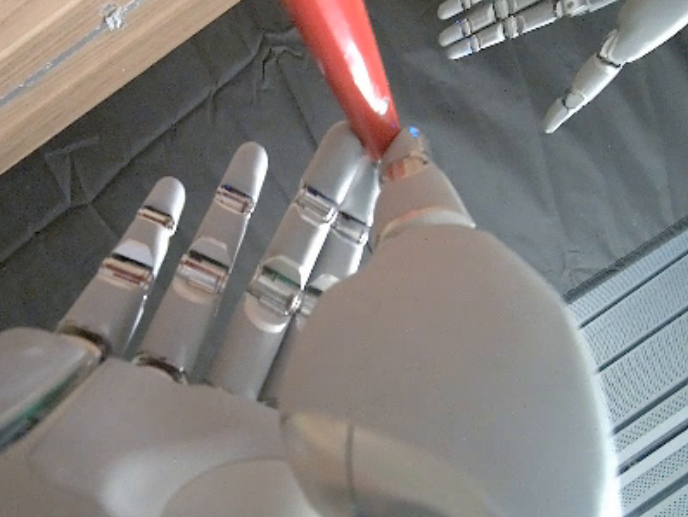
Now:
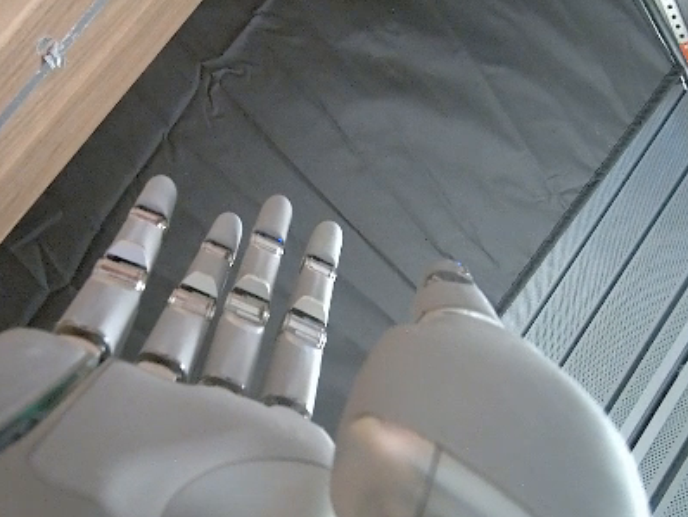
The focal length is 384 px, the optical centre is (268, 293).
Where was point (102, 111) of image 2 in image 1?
[157, 55]
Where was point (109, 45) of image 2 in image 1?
[173, 7]
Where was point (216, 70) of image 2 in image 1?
[276, 45]
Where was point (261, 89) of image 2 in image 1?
[315, 77]
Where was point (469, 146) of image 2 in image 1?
[500, 195]
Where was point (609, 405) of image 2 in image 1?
hidden
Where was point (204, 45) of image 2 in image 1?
[272, 17]
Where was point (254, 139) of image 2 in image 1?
[294, 124]
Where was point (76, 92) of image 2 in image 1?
[133, 41]
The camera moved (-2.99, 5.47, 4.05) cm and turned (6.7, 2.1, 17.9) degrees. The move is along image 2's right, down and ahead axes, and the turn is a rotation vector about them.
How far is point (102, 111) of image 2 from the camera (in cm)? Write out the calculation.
Same point in image 1: (157, 55)
Lens distortion: small, but non-square pixels can throw off triangulation
Depth by eye ≈ 57.0 cm
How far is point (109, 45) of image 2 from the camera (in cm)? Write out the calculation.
Same point in image 1: (173, 7)
Lens distortion: small, but non-square pixels can throw off triangulation
Depth by eye ≈ 43.7 cm
